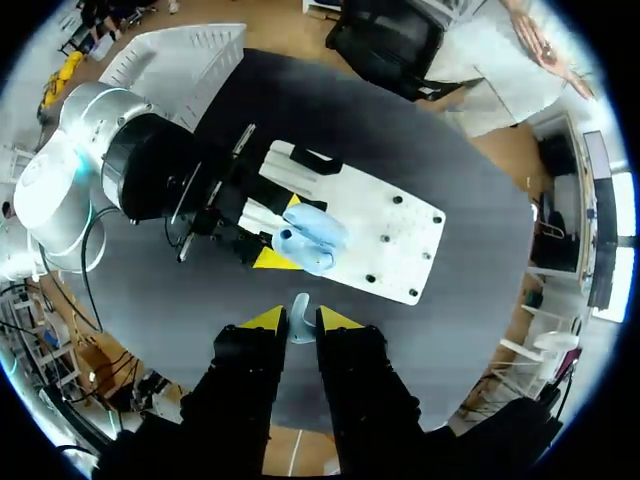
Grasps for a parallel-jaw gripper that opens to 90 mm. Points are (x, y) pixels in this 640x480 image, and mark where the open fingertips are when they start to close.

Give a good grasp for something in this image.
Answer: [[309, 178], [320, 151]]

